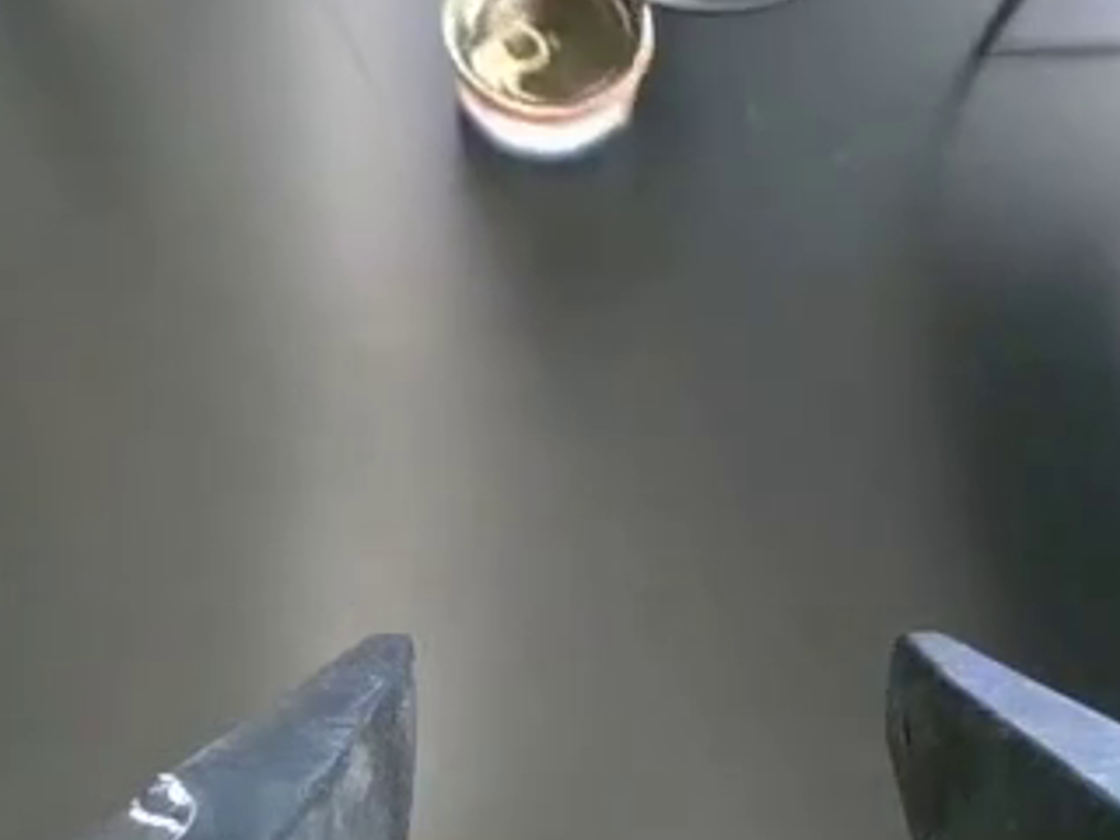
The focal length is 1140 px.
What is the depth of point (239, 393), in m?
0.47
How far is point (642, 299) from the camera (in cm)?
49.8
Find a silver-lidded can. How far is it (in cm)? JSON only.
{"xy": [551, 33], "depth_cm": 52.2}
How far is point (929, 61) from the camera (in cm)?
54.4
